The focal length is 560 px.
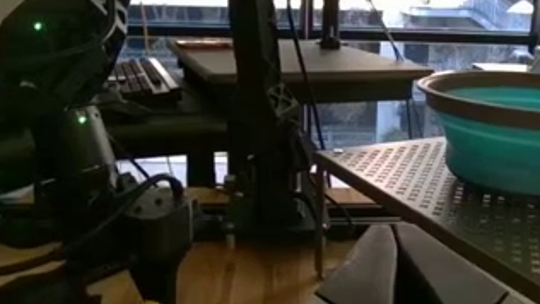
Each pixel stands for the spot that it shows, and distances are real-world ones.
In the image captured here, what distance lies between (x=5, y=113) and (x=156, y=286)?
181 millimetres

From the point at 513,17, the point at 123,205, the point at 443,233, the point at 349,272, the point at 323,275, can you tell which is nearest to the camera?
the point at 349,272

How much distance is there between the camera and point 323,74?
1034 mm

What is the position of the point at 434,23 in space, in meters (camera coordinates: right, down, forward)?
(1.017, -0.794, 3.289)

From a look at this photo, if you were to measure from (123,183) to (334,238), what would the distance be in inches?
11.96

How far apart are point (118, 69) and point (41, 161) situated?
937 millimetres

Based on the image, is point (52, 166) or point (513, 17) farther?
point (513, 17)

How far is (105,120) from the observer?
3.148 ft

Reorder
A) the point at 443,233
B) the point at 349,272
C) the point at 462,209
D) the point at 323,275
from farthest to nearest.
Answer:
the point at 323,275
the point at 462,209
the point at 443,233
the point at 349,272

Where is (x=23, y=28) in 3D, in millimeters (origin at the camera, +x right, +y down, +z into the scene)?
(-171, -87, 413)

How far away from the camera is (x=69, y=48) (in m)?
0.41

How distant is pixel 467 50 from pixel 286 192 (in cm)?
297.2

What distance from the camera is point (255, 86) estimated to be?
0.62 metres

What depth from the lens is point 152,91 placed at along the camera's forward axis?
3.541 ft

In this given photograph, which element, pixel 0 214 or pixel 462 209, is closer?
pixel 462 209

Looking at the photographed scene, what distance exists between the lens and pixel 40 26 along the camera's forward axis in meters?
0.41

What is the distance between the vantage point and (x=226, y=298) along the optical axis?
0.56 metres

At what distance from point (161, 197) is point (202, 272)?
188 mm

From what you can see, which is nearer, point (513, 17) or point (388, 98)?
point (388, 98)

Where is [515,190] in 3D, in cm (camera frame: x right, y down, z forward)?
(19.0, 3.0, 40.7)

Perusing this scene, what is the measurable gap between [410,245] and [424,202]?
0.33 meters

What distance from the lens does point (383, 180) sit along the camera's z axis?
463mm

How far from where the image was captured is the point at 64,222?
1.422 feet
